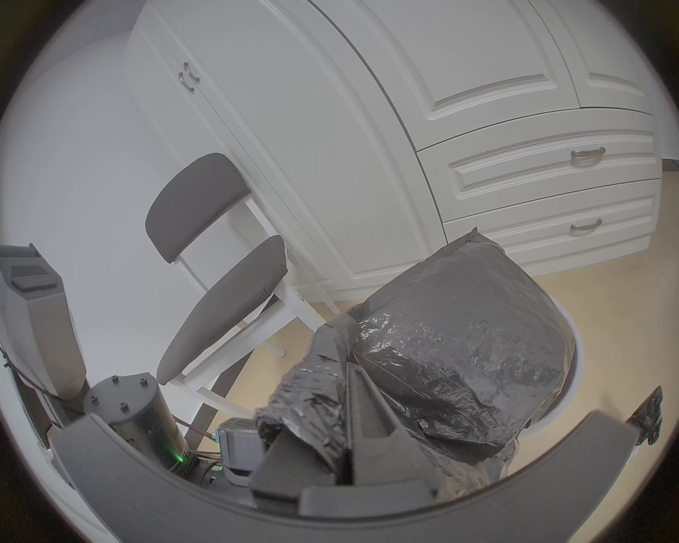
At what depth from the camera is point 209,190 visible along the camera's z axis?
46.5 centimetres

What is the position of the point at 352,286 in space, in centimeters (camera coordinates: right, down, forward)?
(5.5, 5.6, 72.5)

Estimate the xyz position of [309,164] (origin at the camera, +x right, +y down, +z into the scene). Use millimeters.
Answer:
(-75, -277, 428)

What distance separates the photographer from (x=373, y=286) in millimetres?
685

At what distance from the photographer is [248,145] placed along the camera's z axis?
1.421ft

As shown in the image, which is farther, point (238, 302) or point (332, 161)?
point (332, 161)

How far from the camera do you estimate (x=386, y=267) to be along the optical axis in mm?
590

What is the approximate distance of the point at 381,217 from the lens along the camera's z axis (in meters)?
0.467

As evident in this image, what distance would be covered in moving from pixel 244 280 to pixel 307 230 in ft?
1.045

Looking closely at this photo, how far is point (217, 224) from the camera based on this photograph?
0.726 meters

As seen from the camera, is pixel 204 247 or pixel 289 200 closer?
pixel 289 200

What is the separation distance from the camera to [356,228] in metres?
0.523

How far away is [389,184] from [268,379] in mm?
874

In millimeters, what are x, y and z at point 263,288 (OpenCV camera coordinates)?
(-107, 23, 250)

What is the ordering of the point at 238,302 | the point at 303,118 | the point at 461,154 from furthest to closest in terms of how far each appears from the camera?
the point at 303,118 → the point at 461,154 → the point at 238,302

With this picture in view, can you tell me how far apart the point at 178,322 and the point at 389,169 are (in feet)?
3.391

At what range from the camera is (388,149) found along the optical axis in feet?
1.116

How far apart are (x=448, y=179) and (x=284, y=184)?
432mm

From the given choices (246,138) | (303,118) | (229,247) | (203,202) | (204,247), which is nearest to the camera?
(303,118)

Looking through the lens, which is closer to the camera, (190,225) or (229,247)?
(190,225)

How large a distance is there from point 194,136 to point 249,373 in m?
1.075

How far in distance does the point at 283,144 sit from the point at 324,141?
0.390 ft

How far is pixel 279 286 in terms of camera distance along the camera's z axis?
0.909 feet
